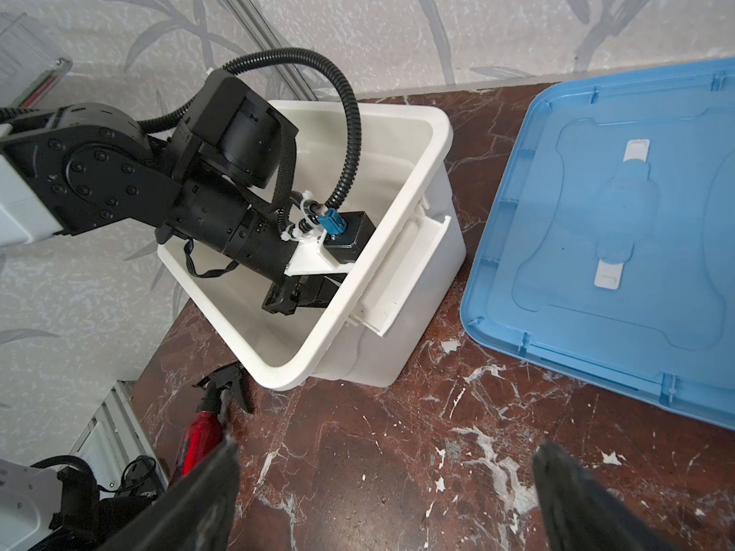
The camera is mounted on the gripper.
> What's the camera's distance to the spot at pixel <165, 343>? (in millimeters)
633 millimeters
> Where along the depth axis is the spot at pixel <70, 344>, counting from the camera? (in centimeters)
60.1 centimeters
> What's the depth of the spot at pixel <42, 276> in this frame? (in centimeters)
55.2 centimeters
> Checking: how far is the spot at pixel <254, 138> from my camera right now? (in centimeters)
24.9 centimeters
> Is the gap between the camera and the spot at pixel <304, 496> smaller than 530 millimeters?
Yes
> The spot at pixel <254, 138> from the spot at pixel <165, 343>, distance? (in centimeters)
54.2 centimeters
